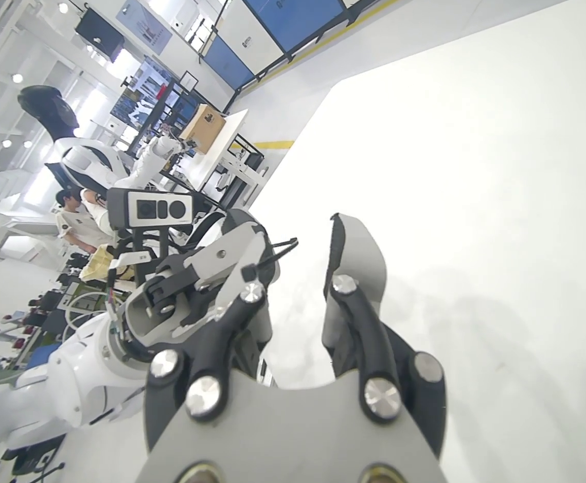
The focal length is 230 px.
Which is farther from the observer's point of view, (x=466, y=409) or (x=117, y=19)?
(x=117, y=19)

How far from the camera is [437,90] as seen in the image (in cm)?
32.0

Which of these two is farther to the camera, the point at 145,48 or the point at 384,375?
the point at 145,48

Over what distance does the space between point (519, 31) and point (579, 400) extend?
407 mm

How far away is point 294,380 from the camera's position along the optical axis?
0.997 feet

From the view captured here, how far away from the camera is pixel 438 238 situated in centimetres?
24.0

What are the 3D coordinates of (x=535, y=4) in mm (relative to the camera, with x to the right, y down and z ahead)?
(1163, -1138, 941)

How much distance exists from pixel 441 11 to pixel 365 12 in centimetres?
117.4

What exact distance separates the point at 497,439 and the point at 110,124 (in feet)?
18.645

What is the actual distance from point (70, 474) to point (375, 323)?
432.3cm

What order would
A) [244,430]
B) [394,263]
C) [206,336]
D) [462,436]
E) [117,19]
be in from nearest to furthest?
1. [244,430]
2. [206,336]
3. [462,436]
4. [394,263]
5. [117,19]

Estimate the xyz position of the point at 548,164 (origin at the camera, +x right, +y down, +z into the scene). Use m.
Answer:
(0.239, -0.072, 0.190)

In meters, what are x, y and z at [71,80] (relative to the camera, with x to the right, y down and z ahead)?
(-3.547, -2.622, 3.947)

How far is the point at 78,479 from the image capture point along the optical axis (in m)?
2.515

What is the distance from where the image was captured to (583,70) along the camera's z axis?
0.633ft

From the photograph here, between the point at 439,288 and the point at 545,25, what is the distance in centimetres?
34.2

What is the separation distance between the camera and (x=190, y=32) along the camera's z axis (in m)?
4.149

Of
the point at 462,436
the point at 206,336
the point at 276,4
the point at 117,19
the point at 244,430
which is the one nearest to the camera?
the point at 244,430

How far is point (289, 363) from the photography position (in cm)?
32.2

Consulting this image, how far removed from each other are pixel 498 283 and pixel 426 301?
6.3cm

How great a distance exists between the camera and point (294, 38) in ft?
9.765

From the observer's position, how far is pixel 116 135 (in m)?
4.303
